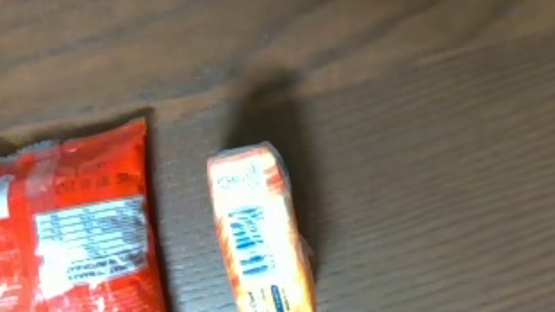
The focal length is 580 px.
Question: How far into the scene is the spot at pixel (441, 289), counting from the camera in centimeters?
Answer: roughly 26.1 centimetres

Question: What's the camera depth reading for the spot at pixel (548, 77) in centimeters?
Answer: roughly 25.7 centimetres

Question: Depth to the spot at pixel (352, 122), please. I need it in centimeters.
Answer: roughly 25.9 centimetres

Question: How much distance lies between the spot at pixel (548, 77) and the spot at pixel (352, 122), point to point in centimeters?
Answer: roughly 8.9 centimetres

Question: how far away is the spot at pixel (113, 75) from the camera in this shot
I need it in centimeters.
Answer: roughly 25.9 centimetres

Question: The spot at pixel (95, 266) — depth in centimeters?
Answer: roughly 23.4 centimetres

